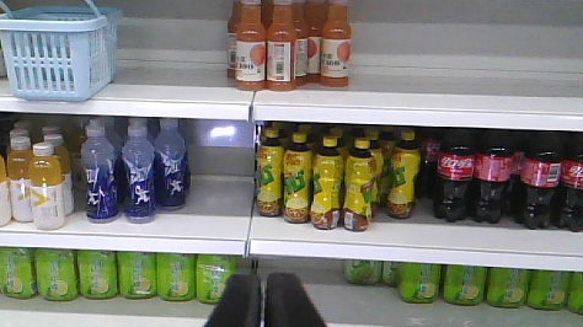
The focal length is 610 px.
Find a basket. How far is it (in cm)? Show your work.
Pixel: (58, 47)
Edge pixels: (1, 42), (115, 45)
Span in pixels = √((115 - 1)² + (45 - 42)²) = 114 px
True span ≈ 23.0 cm
Distance from the camera = focal length · true span / span in pixels = 610 · 23.0 / 114 = 123.1 cm
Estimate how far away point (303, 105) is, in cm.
117.8
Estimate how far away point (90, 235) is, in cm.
129.4
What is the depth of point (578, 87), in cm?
135.4
